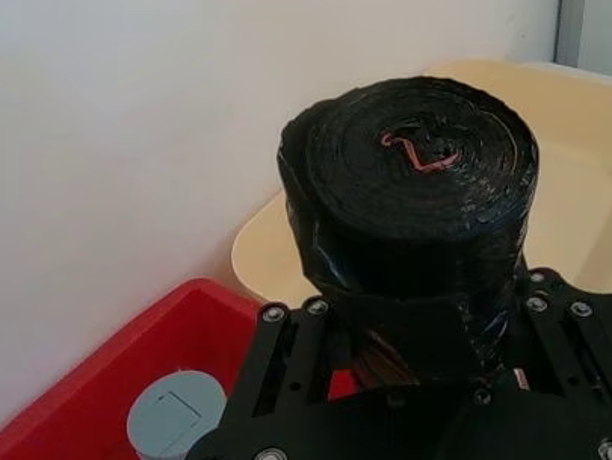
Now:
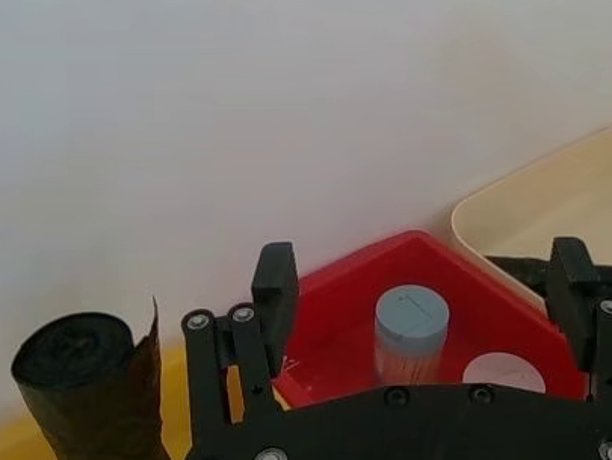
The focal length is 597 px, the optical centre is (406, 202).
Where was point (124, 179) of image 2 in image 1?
out of view
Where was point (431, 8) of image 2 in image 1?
[92, 1]
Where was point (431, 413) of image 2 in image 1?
on the gripper
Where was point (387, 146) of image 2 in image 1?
[101, 196]
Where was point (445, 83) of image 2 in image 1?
[162, 93]
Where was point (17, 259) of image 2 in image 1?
out of view
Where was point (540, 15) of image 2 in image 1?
out of view
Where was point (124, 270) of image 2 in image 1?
out of view
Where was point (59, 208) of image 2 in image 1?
out of view
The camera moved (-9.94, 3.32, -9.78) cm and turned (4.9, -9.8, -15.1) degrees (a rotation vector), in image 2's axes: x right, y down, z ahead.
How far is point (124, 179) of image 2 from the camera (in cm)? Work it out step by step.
Match in image 1: out of view, so can't triangulate
Depth by eye ≈ 32.4 cm
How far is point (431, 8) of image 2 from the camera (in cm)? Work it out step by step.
Match in image 1: (92, 1)
Lens distortion: small
With the camera's turn undone = (92, 1) rotated by (-4.9, 9.8, 15.1) degrees = (268, 12)
Parallax in x = 268 − 431 = -163 px
Pixels from centre = 268 − 406 = -138 px
Depth = (focal length × move right − pixels from centre × move ahead) / parallax = (597 × (-9.94) − (-138) × (-9.78)) / (-163) = (-5934.18 − 1349.64) / (-163) = -7283.82 / (-163) = 44.7 cm
